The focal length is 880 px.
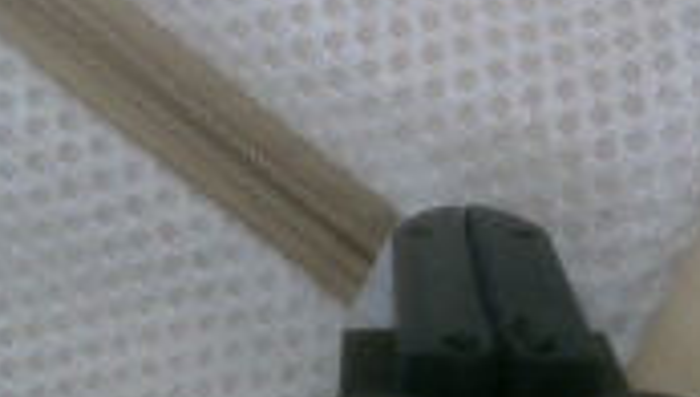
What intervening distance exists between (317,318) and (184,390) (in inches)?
0.88

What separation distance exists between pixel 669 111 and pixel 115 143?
71 millimetres

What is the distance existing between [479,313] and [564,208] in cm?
3.6

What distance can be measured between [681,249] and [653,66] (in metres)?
0.022

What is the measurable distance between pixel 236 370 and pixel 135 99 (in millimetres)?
39

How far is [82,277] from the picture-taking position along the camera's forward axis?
119mm

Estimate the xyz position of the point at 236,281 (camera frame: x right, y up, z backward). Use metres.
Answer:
(-0.014, -0.011, -0.114)

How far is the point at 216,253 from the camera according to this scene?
11.5 centimetres

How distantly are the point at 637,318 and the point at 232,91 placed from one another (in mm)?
59

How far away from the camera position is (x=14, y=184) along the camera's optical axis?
119 millimetres

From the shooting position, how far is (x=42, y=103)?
121 millimetres

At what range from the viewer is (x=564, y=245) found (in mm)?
103

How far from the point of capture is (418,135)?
0.112 metres

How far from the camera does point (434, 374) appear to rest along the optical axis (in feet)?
0.231

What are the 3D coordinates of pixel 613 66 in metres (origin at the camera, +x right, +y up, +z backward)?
(0.032, 0.016, -0.107)

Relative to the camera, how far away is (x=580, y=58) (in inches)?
4.27

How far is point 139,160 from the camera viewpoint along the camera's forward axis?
0.118 m

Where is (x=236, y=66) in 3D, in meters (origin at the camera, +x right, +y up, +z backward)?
(-0.015, 0.017, -0.118)
